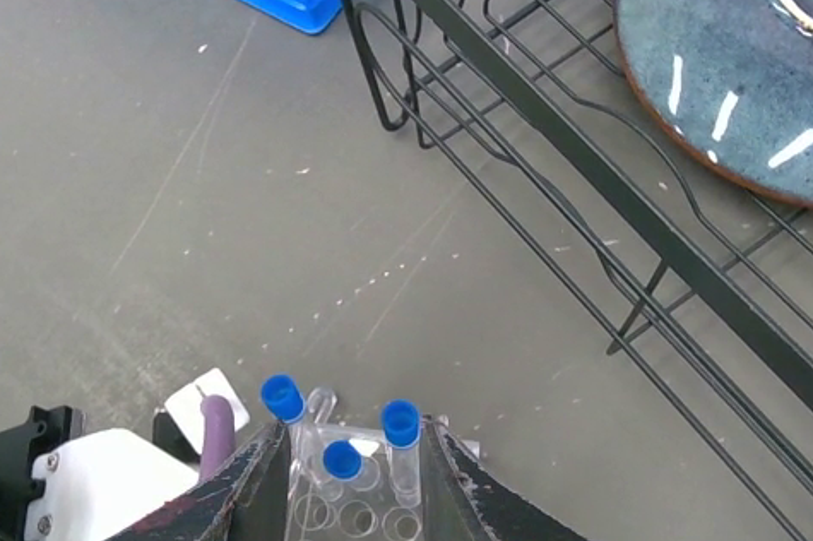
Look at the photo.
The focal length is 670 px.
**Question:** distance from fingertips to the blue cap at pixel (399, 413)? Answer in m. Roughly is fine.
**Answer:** The gap from the gripper tips to the blue cap at pixel (399, 413) is around 0.08 m.

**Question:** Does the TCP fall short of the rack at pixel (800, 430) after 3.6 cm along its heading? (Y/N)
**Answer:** Y

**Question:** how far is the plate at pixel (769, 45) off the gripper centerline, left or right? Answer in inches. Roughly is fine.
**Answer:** The side offset from the fingertips to the plate at pixel (769, 45) works out to 7 in to the right.

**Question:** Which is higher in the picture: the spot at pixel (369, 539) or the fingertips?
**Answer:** In the picture, the fingertips appear higher than the spot at pixel (369, 539).

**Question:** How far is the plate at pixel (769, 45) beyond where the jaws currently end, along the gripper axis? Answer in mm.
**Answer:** The fingertips would draw even with the plate at pixel (769, 45) after a forward move of 205 mm.

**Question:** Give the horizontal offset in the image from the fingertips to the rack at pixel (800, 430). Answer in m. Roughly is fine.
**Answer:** The TCP must translate sideways to align with the rack at pixel (800, 430), by 0.19 m to the right.

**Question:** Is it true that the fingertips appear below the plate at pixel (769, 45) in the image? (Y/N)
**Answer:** Y.

